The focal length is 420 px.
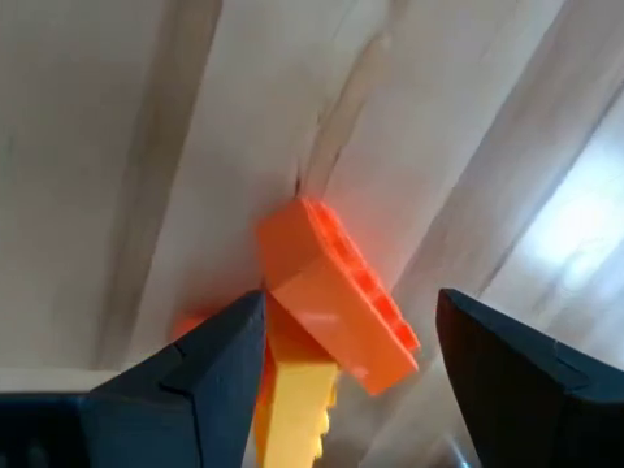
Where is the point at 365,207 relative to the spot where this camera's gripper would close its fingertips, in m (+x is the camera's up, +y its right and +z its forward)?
(0.028, 0.006, 0.030)

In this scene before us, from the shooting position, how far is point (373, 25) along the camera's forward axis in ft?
0.352

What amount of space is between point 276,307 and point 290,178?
41 mm

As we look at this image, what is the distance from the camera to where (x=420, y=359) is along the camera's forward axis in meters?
0.194

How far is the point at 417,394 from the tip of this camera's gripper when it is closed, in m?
0.127

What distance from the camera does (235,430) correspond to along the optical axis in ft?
0.258

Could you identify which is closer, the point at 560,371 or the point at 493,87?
the point at 560,371

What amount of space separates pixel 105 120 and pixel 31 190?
0.028 metres

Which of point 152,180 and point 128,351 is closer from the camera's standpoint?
point 152,180

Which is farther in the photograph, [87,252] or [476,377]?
[87,252]

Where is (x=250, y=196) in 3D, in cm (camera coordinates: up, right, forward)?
(1.1, -1.8, 12.6)

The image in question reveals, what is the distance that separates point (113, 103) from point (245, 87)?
0.105 ft

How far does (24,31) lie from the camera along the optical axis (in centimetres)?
9.0

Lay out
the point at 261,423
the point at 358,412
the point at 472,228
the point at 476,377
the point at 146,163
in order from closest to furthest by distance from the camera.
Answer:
the point at 476,377
the point at 146,163
the point at 261,423
the point at 472,228
the point at 358,412

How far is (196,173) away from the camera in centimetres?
11.7

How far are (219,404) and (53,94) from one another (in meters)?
0.081

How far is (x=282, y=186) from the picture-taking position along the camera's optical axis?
126 mm

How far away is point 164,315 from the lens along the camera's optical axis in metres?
0.142

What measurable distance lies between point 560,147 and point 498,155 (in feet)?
0.083

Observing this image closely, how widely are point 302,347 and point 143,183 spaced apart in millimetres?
65

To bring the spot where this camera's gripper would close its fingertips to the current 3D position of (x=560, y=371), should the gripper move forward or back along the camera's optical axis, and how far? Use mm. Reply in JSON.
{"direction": "back", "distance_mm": 44}

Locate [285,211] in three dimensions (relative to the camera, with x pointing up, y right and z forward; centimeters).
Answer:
(0.7, -0.8, 12.9)

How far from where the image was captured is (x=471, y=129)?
0.132 m

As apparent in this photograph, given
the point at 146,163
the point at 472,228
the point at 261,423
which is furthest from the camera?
the point at 472,228

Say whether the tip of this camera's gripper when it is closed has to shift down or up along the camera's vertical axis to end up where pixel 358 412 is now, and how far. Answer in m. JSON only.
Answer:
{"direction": "down", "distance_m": 0.069}

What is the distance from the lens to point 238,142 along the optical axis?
0.115m

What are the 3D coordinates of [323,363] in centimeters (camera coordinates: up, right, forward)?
(-3.9, 0.3, 12.5)
